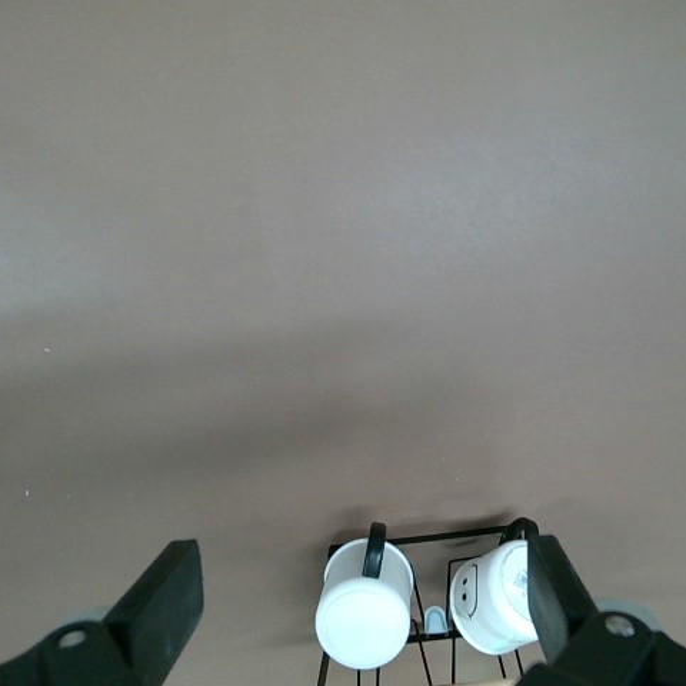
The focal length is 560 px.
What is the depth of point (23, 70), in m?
0.56
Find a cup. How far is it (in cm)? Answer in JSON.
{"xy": [365, 600], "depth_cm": 49.7}
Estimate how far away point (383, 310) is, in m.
0.60
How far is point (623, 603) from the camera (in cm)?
65.3
